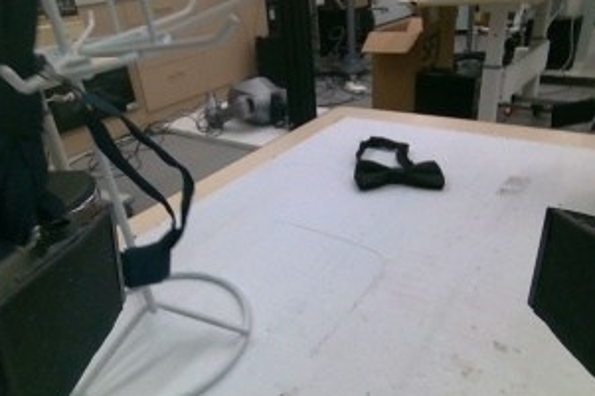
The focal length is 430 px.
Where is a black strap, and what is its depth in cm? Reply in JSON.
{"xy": [420, 175], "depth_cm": 48.1}
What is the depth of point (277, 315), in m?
0.326
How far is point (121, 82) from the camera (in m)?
2.741
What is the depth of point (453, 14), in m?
2.402
